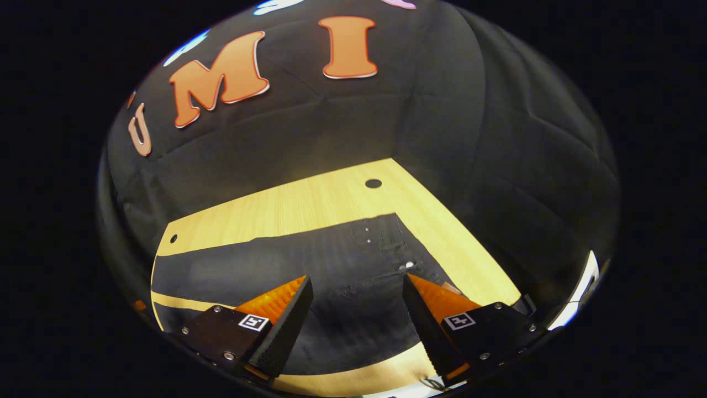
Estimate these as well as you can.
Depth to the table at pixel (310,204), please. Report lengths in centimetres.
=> 53.8cm
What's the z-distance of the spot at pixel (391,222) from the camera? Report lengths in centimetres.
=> 44.2cm
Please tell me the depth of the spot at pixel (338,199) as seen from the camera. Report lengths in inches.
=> 21.6in
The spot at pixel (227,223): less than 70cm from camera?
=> Yep
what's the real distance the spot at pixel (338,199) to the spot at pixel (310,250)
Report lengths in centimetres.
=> 22.2cm
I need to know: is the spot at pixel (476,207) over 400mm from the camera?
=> Yep
